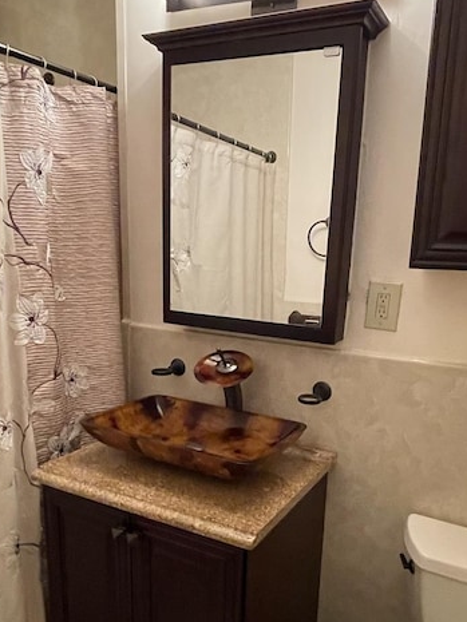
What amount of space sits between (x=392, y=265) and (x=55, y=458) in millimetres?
1127

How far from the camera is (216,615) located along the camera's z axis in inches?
44.7

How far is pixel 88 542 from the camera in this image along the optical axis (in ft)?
4.39

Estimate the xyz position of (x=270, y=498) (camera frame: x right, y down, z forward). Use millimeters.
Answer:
(95, 474, 1230)

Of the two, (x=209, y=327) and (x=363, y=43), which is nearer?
(x=363, y=43)

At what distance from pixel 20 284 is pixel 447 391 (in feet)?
3.85

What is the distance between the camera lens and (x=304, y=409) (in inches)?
59.8

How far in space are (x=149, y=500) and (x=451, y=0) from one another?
1297 mm

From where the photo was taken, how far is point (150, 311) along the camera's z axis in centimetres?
180

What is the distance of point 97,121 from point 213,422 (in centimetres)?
98

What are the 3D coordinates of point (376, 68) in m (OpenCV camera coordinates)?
(0.37, -0.60, 1.39)

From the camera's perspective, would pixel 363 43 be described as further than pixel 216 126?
No

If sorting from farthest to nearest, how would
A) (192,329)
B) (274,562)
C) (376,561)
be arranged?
(192,329) → (376,561) → (274,562)

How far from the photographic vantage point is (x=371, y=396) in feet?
4.63

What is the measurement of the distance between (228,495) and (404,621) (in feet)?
2.35

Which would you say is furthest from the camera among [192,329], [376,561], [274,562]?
[192,329]

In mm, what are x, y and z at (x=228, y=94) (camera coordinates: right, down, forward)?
(-10, -604, 1571)

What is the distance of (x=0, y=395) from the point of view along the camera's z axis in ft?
4.51

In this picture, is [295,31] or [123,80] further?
[123,80]

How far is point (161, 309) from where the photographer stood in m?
1.78

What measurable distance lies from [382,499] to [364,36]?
121 centimetres

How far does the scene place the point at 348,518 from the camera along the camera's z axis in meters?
1.46

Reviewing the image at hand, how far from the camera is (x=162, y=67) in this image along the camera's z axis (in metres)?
1.67
